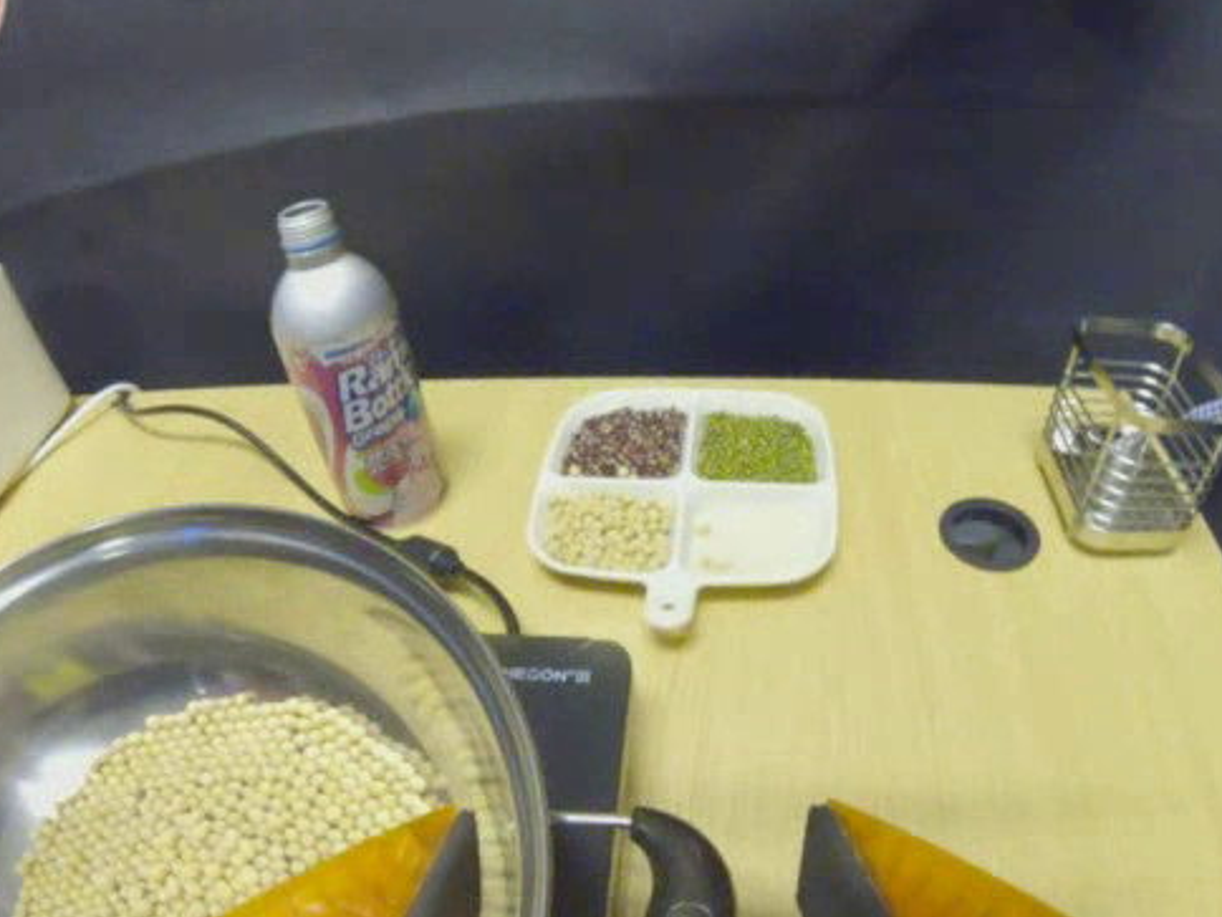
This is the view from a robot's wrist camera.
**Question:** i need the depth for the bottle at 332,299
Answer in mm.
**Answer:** 352 millimetres

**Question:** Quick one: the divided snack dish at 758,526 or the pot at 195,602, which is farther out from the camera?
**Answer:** The divided snack dish

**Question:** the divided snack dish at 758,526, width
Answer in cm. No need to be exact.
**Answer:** 16 centimetres

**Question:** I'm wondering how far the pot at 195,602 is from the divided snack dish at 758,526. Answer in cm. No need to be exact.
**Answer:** 26 centimetres

